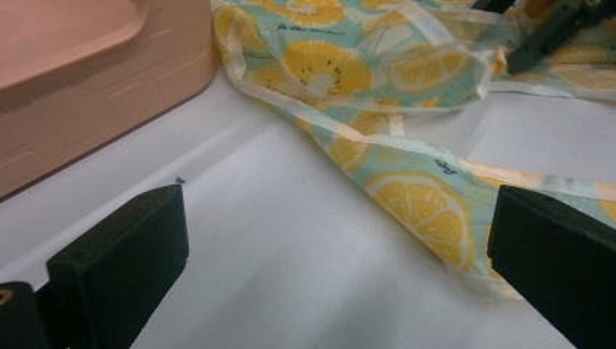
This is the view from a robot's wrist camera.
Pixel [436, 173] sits 12.0 cm from the camera.
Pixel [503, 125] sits 18.8 cm from the camera.
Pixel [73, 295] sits 5.2 cm from the camera.
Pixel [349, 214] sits 14.4 cm from the camera.
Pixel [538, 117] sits 19.6 cm from the camera.
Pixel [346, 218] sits 14.3 cm from the camera.
